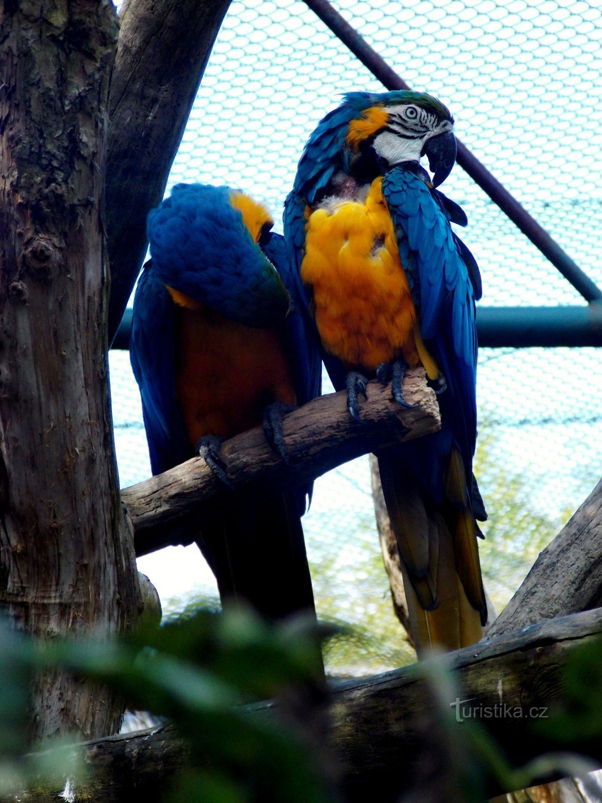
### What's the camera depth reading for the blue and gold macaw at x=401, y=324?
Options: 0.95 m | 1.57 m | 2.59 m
1.57 m

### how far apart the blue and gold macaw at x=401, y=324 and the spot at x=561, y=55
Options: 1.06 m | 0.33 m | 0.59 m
0.59 m

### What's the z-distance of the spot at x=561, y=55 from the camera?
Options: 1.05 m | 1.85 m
1.85 m

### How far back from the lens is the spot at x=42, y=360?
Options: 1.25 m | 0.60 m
1.25 m

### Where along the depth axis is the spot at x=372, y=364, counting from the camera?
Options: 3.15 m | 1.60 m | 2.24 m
1.60 m

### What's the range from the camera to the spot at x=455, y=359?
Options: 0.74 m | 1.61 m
1.61 m

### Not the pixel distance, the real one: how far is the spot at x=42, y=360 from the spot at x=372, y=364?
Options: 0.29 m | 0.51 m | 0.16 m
0.51 m

